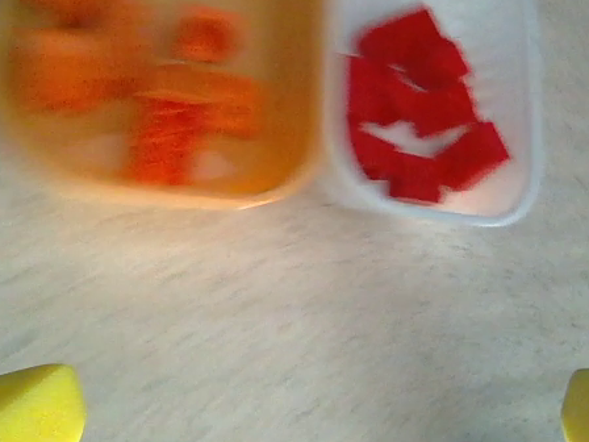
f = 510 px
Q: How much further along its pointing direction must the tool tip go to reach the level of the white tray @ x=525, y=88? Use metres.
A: 0.293m.
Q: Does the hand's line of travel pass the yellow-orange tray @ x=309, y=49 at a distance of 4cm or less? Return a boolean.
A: True
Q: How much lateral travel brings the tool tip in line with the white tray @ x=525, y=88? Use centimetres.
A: 14.2cm right.
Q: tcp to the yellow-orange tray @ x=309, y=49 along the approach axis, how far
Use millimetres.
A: 230mm.
